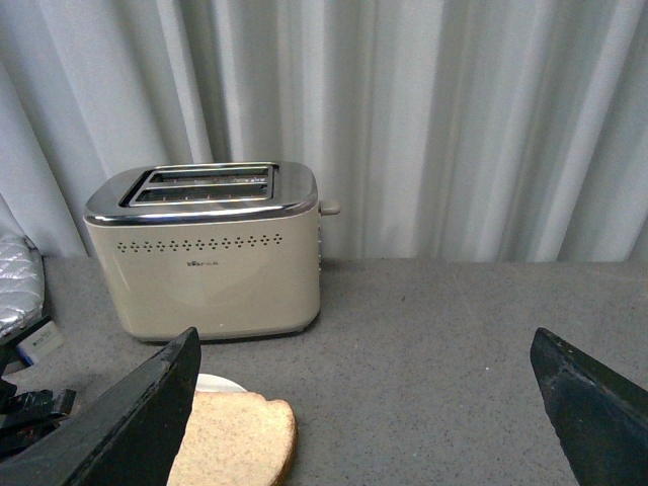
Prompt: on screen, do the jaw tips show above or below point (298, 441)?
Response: above

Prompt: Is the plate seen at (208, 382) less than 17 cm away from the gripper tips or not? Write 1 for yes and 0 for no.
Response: 0

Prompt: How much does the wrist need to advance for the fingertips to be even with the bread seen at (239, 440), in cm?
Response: 14.6

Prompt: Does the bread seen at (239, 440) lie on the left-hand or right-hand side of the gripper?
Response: left

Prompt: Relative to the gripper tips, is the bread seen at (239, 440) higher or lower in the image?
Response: lower

